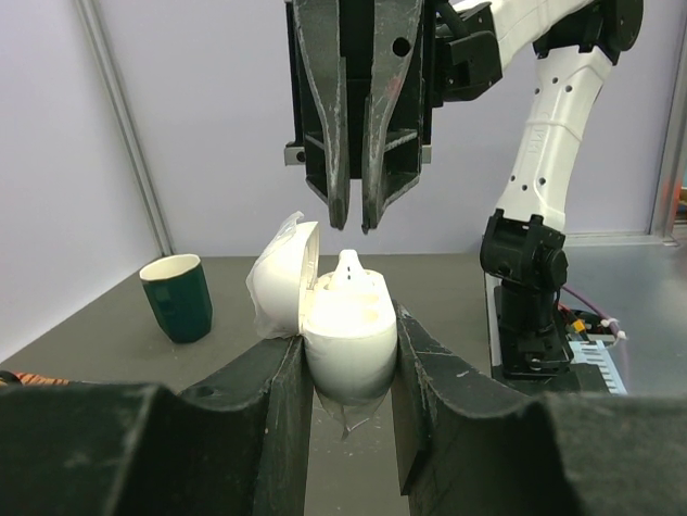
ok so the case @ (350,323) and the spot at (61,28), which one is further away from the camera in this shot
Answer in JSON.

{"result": "spot at (61,28)"}

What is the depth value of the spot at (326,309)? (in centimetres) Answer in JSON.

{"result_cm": 11.4}

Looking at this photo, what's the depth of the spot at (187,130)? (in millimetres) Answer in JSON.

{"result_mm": 883}

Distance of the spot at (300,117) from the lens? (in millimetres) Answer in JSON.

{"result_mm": 220}

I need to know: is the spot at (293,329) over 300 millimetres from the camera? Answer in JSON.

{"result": false}

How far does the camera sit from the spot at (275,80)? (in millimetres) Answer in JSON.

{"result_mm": 791}

